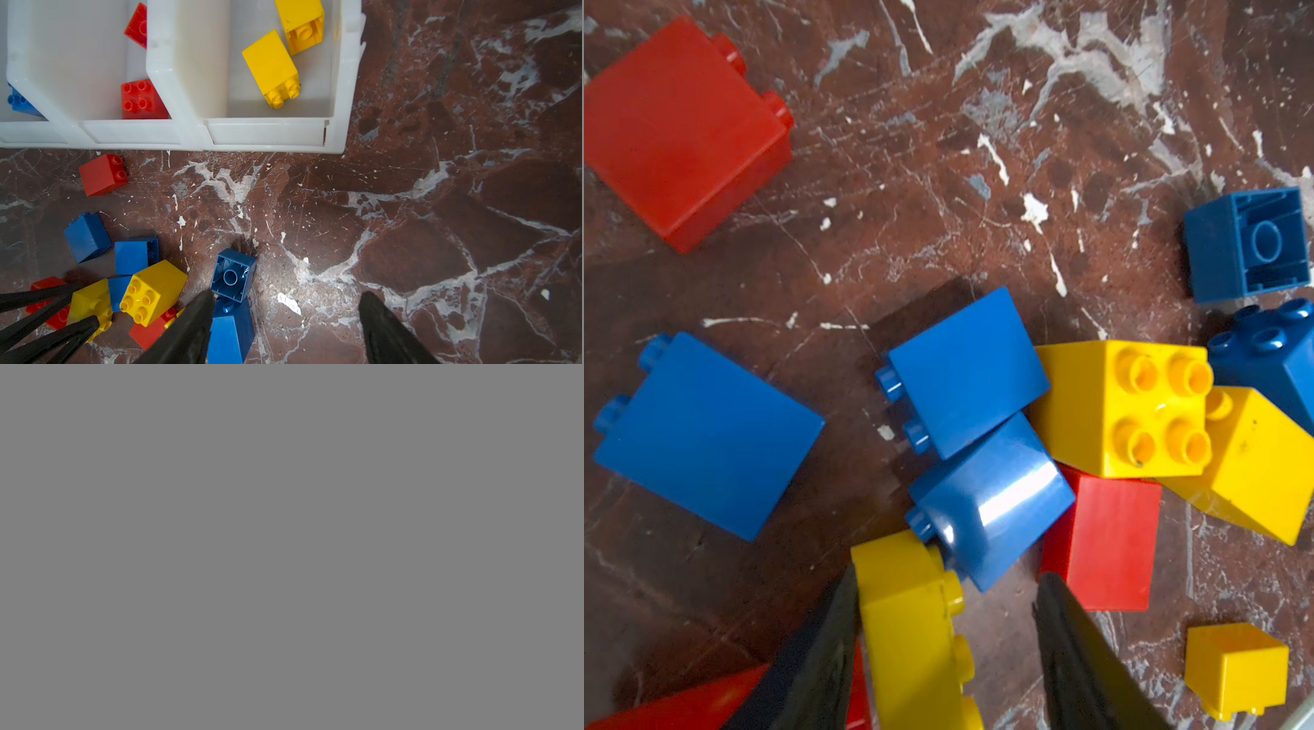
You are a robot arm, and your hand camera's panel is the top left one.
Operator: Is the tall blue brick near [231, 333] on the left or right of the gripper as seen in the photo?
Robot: left
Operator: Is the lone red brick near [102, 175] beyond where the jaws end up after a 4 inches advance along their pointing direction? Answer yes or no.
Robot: yes
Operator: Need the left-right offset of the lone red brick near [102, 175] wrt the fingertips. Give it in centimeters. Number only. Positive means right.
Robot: -19
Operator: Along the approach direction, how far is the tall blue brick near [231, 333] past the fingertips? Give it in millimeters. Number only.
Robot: 39
